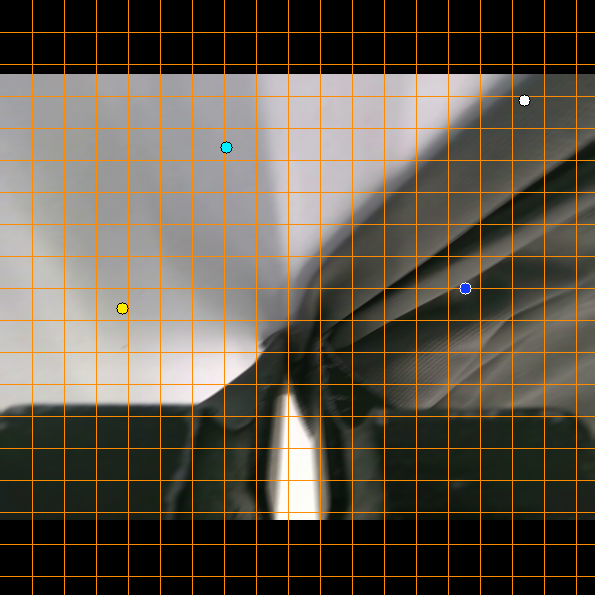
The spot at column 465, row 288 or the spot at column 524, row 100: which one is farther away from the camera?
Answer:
The spot at column 465, row 288
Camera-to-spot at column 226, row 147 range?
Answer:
Roughly 10.6 cm
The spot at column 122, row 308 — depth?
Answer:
Roughly 14.3 cm
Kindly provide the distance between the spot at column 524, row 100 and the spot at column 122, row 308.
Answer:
Roughly 15.0 cm
